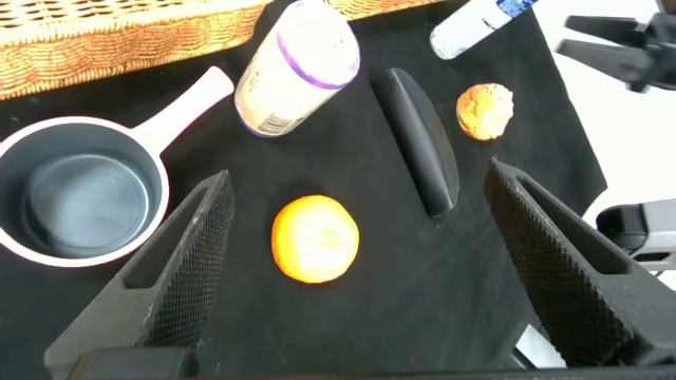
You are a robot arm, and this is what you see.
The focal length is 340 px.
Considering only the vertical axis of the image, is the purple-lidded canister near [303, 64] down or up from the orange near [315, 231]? Up.
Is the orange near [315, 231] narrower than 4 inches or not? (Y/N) Y.
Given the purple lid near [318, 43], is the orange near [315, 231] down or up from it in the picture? Down.
